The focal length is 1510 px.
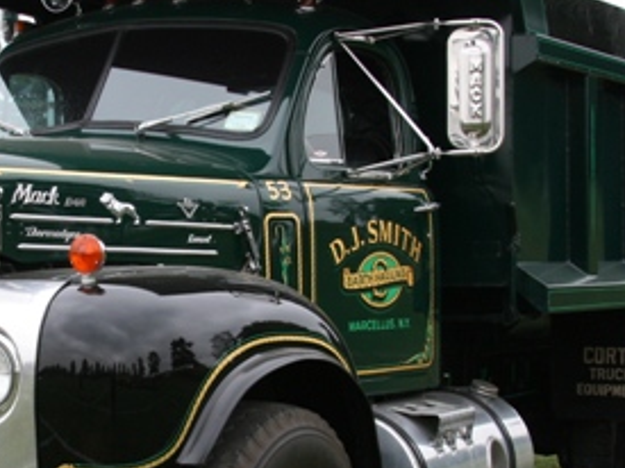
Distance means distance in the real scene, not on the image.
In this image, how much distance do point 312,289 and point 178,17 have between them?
4.22 feet

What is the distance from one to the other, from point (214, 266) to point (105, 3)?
1.90 meters

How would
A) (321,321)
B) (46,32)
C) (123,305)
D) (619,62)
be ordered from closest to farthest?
(123,305) < (321,321) < (46,32) < (619,62)

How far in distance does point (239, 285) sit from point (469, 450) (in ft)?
6.50

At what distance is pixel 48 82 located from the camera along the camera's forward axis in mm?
6174

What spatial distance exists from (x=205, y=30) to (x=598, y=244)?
2.43 metres

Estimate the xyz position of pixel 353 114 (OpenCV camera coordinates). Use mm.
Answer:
(161, -479, 6171)

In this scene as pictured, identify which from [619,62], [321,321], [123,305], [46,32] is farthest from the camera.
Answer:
[619,62]

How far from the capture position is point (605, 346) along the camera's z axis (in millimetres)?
8045

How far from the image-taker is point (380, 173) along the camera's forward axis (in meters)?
6.15

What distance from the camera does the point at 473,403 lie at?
6.67 m

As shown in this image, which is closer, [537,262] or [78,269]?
[78,269]

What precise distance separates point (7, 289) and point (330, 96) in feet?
7.10

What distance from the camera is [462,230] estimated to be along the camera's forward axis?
6.79m

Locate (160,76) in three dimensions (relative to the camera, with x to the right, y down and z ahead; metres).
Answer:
(-0.60, -0.62, 5.93)

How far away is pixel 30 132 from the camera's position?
600 centimetres

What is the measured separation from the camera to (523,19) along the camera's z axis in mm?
6739

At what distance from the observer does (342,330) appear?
5.76 meters

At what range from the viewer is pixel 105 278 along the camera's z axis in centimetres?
428

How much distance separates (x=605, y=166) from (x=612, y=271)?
510mm

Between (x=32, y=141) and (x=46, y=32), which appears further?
(x=46, y=32)

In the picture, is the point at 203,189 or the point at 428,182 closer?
the point at 203,189

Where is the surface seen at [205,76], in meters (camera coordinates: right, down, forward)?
(-0.42, -0.61, 5.90)
